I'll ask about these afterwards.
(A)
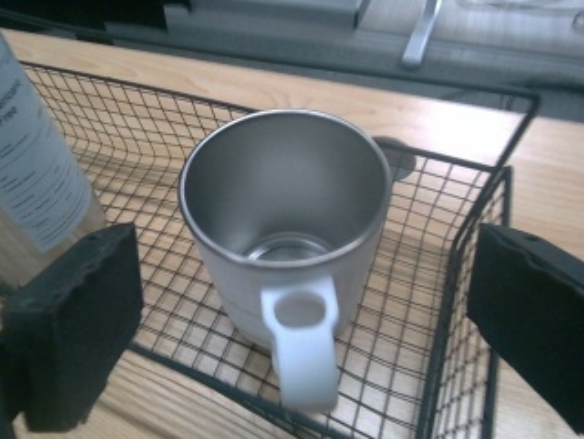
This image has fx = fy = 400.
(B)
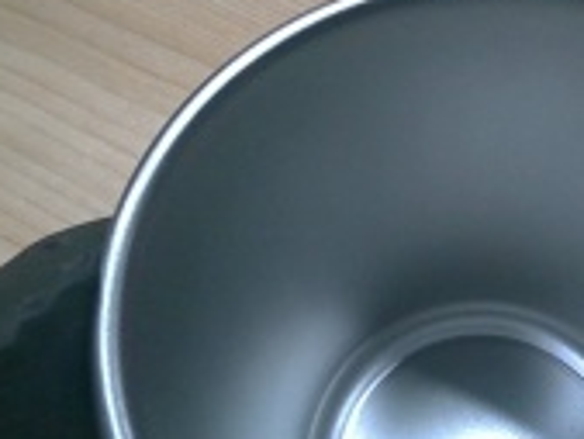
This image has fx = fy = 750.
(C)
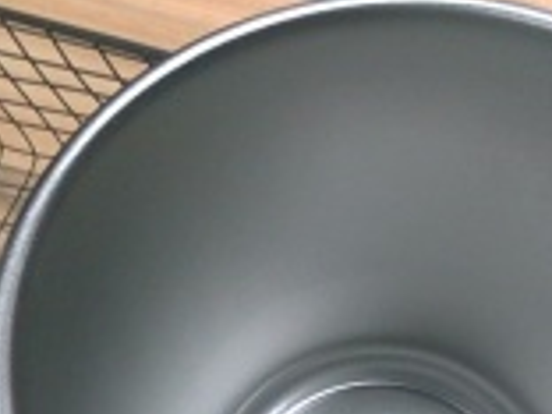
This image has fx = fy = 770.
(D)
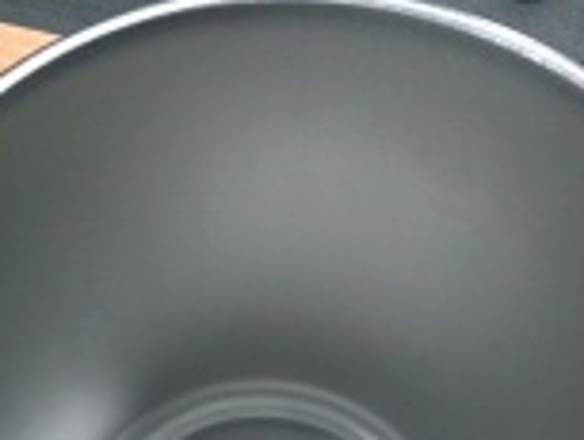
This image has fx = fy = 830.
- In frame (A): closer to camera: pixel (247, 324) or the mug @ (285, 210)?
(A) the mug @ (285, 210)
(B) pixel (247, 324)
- B
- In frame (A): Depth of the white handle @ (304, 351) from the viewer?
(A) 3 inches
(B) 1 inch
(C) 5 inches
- C
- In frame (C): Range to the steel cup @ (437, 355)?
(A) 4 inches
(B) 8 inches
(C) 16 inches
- A
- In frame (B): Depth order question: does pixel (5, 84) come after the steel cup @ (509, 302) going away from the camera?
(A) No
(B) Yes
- B
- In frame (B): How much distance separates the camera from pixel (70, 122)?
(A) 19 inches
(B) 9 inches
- B
